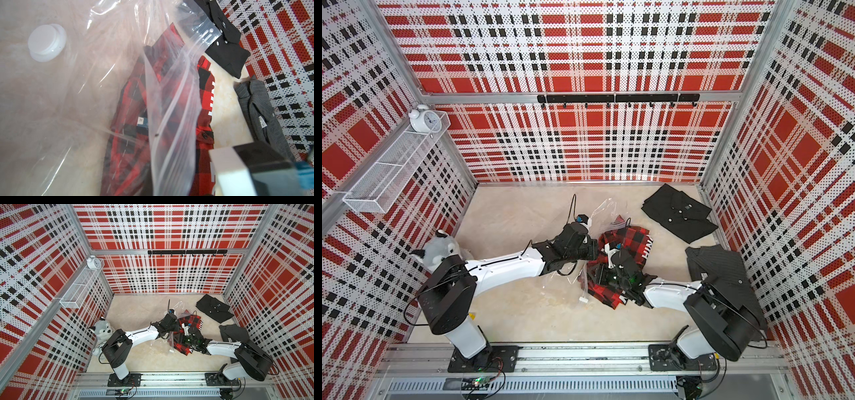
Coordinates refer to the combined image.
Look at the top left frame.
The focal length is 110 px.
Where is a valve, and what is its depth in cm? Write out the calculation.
Position in the image: (46, 42)
Edge pixels: (45, 24), (49, 60)
Span in the image = √((49 − 45)² + (60 − 24)²) = 36 px
Actual span ≈ 5.9 cm
Distance from the camera = focal length × actual span ÷ span in the image = 110 × 5.9 ÷ 36 = 18.0 cm
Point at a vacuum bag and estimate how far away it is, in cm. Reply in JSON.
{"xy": [76, 88], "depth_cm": 17.5}
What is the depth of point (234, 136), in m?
0.305
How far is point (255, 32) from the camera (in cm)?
45.2
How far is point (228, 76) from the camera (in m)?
0.365
